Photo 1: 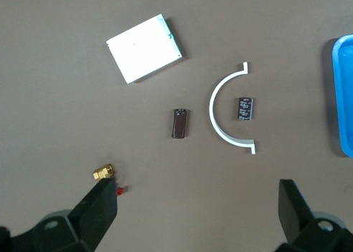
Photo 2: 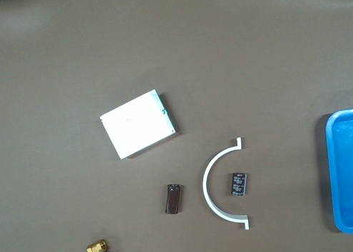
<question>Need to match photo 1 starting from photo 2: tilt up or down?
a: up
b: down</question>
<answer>b</answer>
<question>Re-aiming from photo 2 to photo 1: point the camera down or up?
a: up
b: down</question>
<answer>b</answer>
